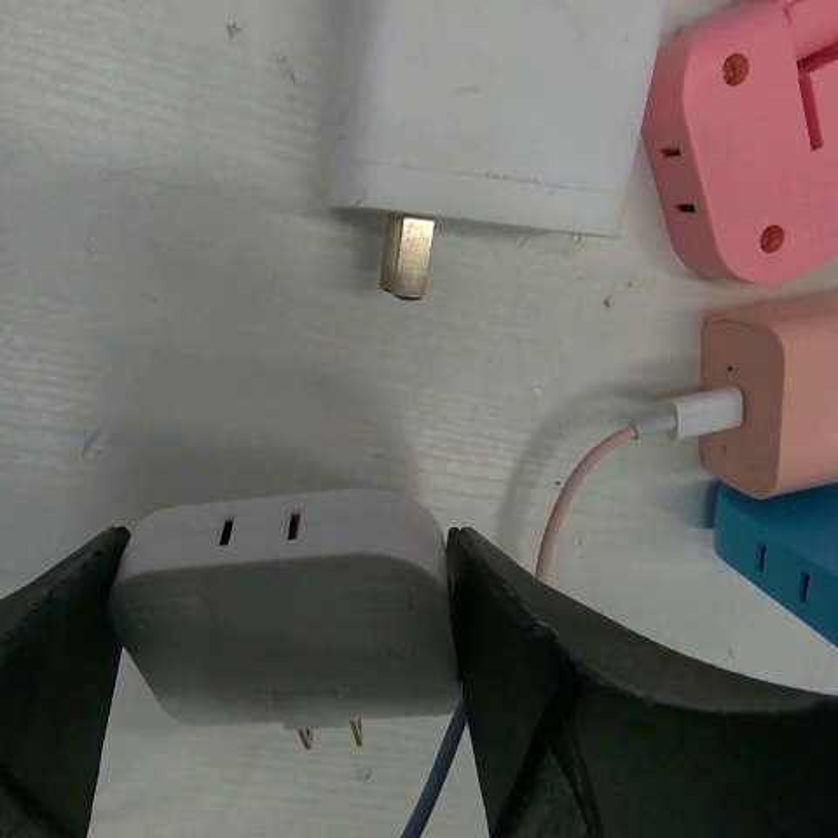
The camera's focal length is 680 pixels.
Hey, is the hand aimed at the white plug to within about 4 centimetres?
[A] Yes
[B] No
B

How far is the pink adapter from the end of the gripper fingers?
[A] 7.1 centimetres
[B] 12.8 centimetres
B

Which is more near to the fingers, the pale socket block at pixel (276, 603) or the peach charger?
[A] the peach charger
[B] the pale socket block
B

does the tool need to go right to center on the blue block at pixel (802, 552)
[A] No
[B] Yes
B

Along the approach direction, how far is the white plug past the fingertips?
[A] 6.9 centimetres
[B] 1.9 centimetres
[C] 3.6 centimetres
C

